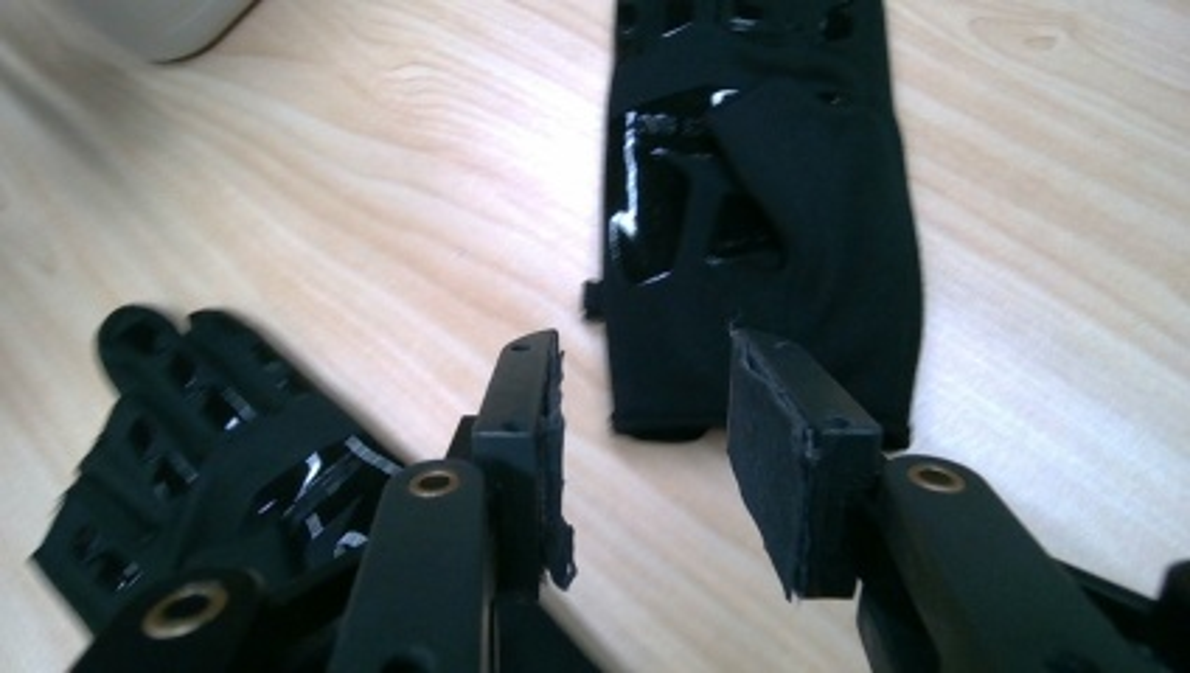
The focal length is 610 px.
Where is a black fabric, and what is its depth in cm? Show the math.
Pixel: (759, 217)
Edges: (608, 211), (911, 225)
Size in the image = √((911 - 608)² + (225 - 211)²) = 303 px
Physical size ≈ 9.5 cm
Depth = focal length × physical size / size in the image = 610 × 9.5 / 303 = 19.1 cm
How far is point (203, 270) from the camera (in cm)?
22.8
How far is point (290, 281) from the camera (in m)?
0.220
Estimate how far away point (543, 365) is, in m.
0.093
